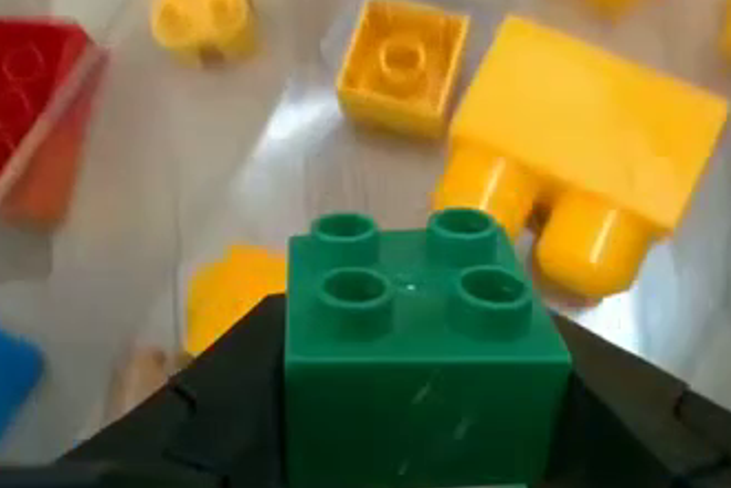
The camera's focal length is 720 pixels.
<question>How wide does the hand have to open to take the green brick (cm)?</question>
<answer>3.3</answer>
